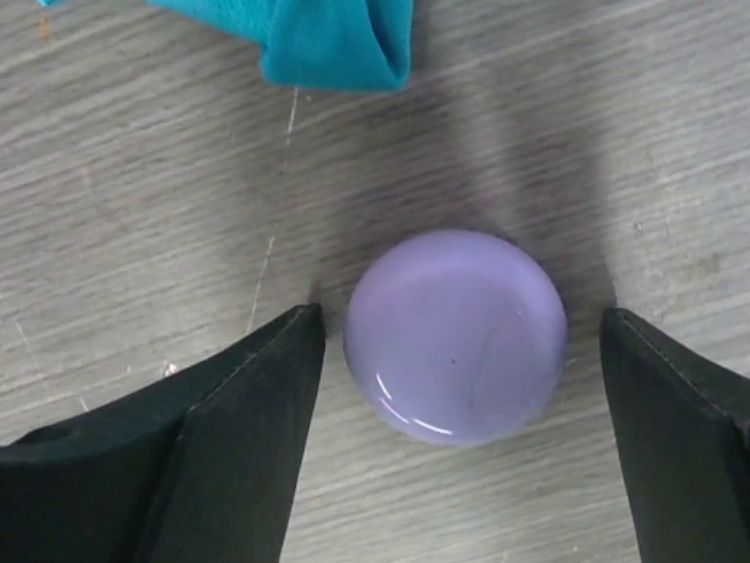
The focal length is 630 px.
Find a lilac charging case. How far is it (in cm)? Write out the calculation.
Position in the image: (454, 342)
Edge pixels: (344, 329), (565, 345)
Size in pixels = sqrt((565 - 344)^2 + (345 - 329)^2) = 222 px
Actual size: about 4.7 cm
Depth = focal length * actual size / size in pixels = 630 * 4.7 / 222 = 13.3 cm
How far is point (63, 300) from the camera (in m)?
0.15
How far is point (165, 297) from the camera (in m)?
0.15
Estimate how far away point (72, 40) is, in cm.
13.2
